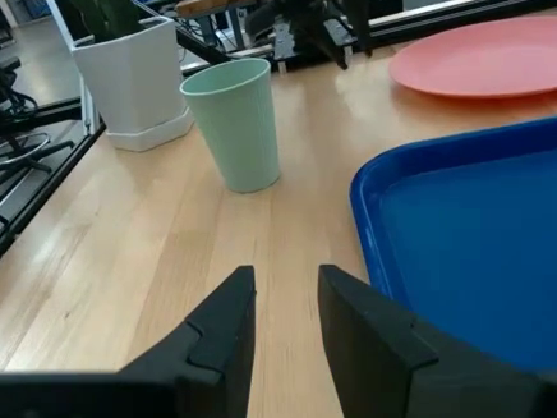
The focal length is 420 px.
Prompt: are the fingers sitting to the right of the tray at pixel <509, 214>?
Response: No

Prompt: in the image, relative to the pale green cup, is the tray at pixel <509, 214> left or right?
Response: Right

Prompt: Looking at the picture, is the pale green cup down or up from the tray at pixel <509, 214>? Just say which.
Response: Up

